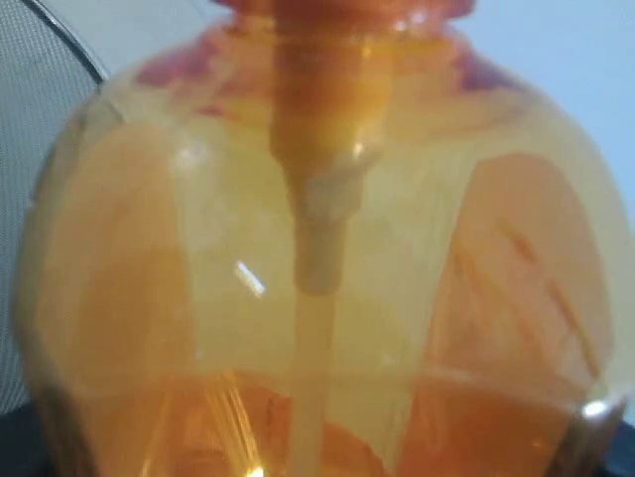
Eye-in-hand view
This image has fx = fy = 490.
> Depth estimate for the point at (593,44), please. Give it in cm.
About 39.0 centimetres
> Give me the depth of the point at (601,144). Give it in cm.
About 41.6 centimetres
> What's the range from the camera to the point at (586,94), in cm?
About 40.6 centimetres
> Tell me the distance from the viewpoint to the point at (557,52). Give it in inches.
About 15.8 inches
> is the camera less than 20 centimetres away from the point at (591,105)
No
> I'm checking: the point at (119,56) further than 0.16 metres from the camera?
Yes
